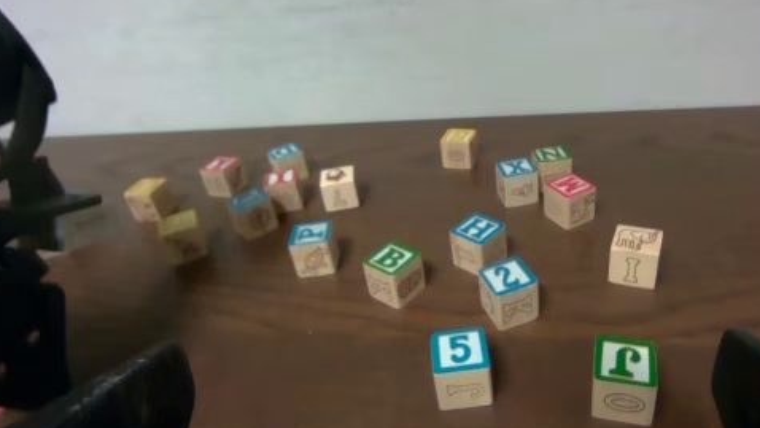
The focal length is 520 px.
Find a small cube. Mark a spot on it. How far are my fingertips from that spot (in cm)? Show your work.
Where the fingertips would meet: at (440, 386), depth ≈ 9.5 cm
Small cube: at (635, 247), depth ≈ 33.2 cm
Forward = object depth − fingertip depth = 33.2 − 9.5 = 23.7 cm
Right of the fingertips ≈ 12.5 cm
Down from the fingertips ≈ -0.2 cm
Straight-line distance = √(forward² + right² + down²) = √(23.7² + 12.5² + (-0.2)²) = 26.8 cm
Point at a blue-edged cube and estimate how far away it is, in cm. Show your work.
Location: (480, 233)
Opposite edges: (452, 245), (504, 240)
Span in pixels = √((504 − 452)² + (245 − 240)²) = 52 px
True span ≈ 3.7 cm
Depth = focal length × true span ÷ span in pixels = 520 × 3.7 ÷ 52 = 37.0 cm
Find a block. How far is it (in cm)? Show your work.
Location: (625, 377)
Opposite edges: (621, 420), (629, 337)
Span in pixels = √((629 − 621)² + (420 − 337)²) = 83 px
True span ≈ 4.1 cm
Depth = focal length × true span ÷ span in pixels = 520 × 4.1 ÷ 83 = 25.7 cm
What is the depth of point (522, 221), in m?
0.42
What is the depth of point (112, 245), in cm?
46.7
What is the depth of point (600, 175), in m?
0.47
